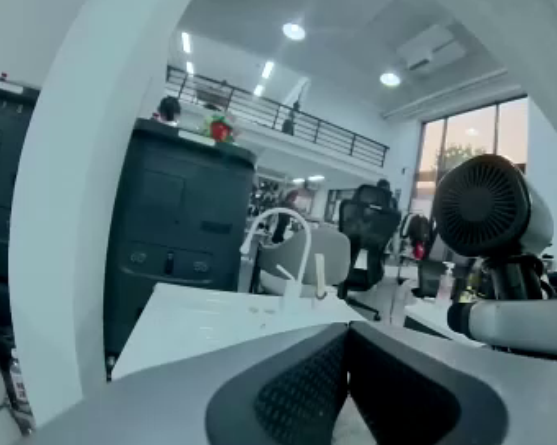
> Say which is nearer to the lens: the point at <220, 252> or the point at <405, 40>.
The point at <220, 252>.
> closer one? the point at <556, 149> / the point at <369, 249>
The point at <369, 249>.
> Please tell me the depth of the point at <282, 167> as seen from the camera.
Roughly 6.68 m.
> Can you tell me whether the point at <454, 28> or the point at <364, 33> is closer to the camera?
The point at <454, 28>.
> The point at <364, 33> is how far from the point at <405, 40>?
Roughly 0.92 m.
> Measure the straight-line distance from the point at <454, 28> to the point at <282, 167>.
Roughly 5.28 m.
